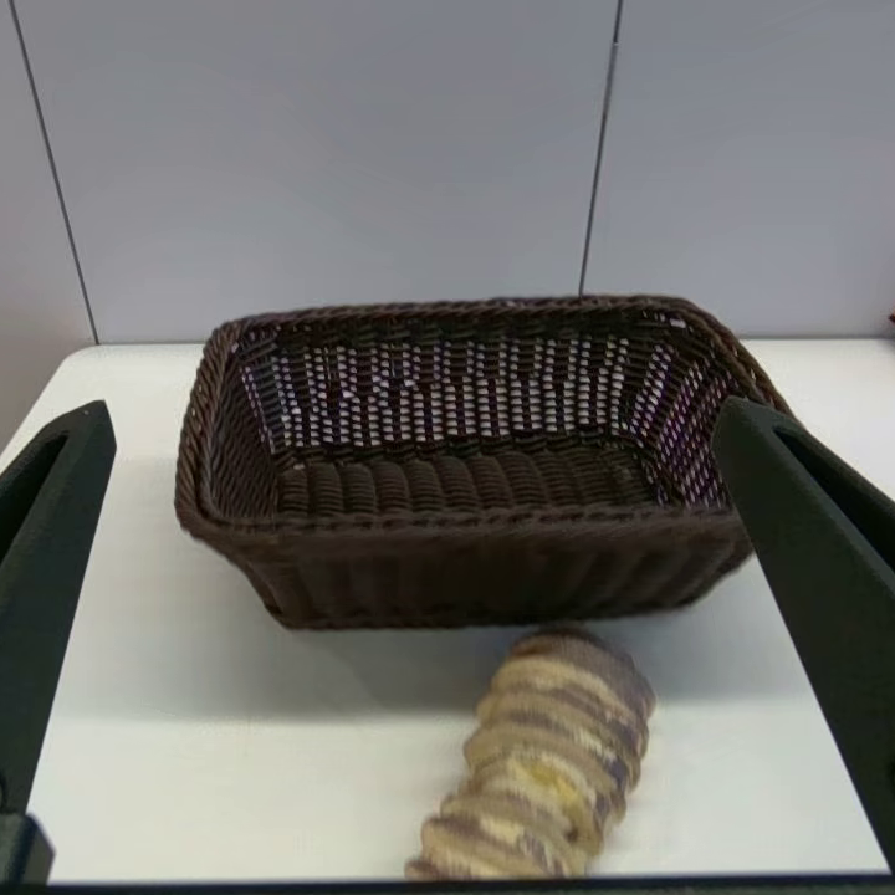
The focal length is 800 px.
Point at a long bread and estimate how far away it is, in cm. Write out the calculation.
Pixel: (546, 760)
Endpoints: (468, 741), (625, 813)
Span in pixels = sqrt((625 - 468)^2 + (813 - 741)^2) = 173 px
Real span: about 6.7 cm
Distance from the camera = focal length * real span / span in pixels = 800 * 6.7 / 173 = 31.0 cm
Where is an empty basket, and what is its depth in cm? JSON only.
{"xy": [479, 573], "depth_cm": 37.5}
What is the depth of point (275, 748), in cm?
37.1
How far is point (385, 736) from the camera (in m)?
0.375
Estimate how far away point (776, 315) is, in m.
0.651
